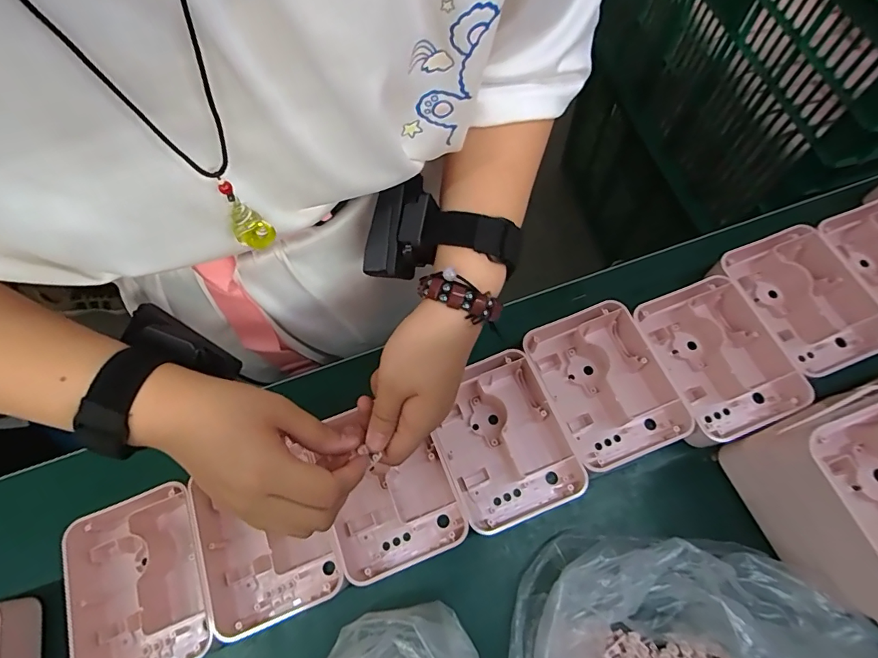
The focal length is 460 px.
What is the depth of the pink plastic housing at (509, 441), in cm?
38.5
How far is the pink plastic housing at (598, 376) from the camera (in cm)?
39.3
